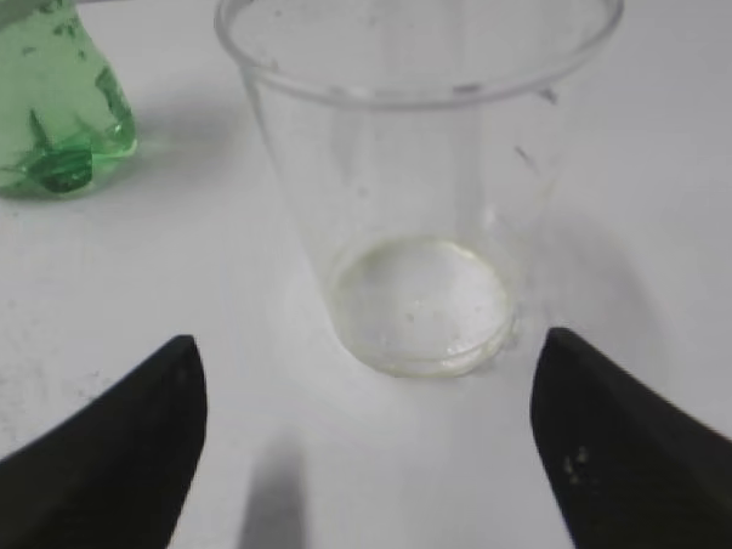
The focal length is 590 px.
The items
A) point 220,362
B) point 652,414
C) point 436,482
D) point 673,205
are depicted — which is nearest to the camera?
point 652,414

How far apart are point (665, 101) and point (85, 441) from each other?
242mm

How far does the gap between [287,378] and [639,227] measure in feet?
0.40

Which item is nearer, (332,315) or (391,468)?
(391,468)

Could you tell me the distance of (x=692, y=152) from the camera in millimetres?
217

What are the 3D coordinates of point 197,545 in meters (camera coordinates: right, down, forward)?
(-0.037, 0.060, 0.135)

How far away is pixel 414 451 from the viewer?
0.15m

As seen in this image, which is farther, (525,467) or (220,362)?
(220,362)

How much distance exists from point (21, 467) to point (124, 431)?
13 millimetres

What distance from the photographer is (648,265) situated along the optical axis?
0.18 meters

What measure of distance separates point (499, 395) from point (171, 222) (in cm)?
12.3

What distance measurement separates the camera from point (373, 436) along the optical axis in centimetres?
15.0

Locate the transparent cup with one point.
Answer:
(421,184)

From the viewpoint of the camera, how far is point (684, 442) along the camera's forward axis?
0.267 feet

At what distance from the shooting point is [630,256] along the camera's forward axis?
185 mm

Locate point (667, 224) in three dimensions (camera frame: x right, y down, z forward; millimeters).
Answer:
(98, -16, 193)

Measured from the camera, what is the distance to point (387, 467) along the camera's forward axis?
144mm

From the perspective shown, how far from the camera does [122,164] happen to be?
9.02 inches
